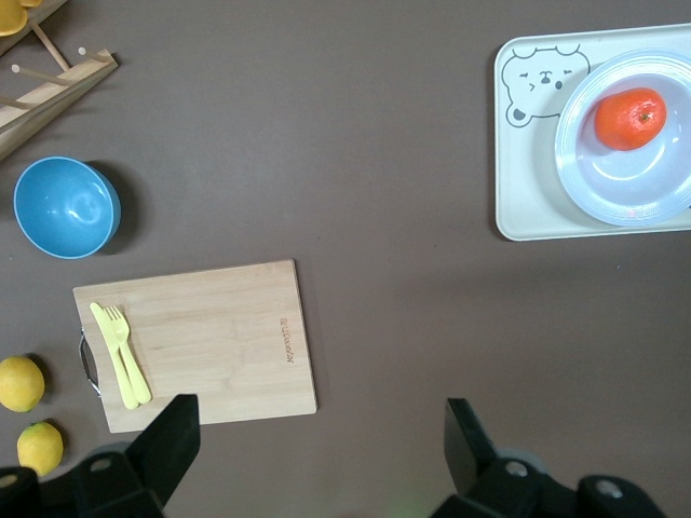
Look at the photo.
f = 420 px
the cutting board physical width = 325 millimeters
camera-to-cutting board distance = 617 millimeters
lens-to-orange at (632, 116) distance = 514 millimeters
spatial distance the cutting board at (217, 335) to the orange at (632, 116) = 625 millimeters
